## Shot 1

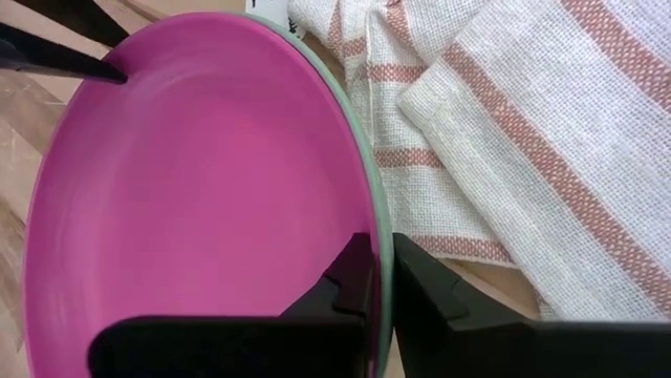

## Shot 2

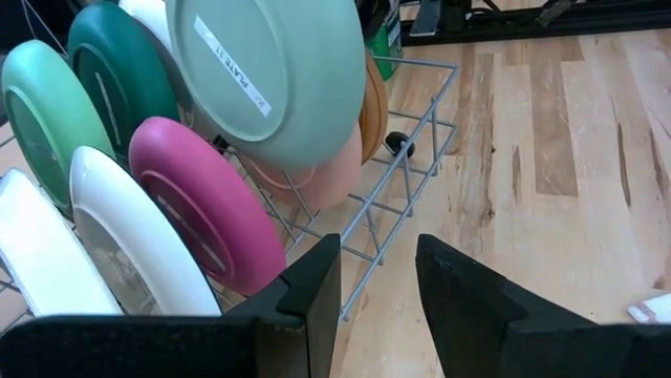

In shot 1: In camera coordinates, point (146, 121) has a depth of 163 mm.
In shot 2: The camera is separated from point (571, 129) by 462 mm.
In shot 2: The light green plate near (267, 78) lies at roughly 247 mm from the camera.
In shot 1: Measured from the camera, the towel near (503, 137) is 113 mm away.
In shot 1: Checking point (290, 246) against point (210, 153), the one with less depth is point (290, 246).
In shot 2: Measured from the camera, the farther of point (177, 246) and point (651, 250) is point (651, 250).
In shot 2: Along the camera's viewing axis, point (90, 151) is 225 mm out.
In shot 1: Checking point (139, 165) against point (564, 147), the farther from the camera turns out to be point (139, 165).
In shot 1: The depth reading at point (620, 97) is 98 mm.
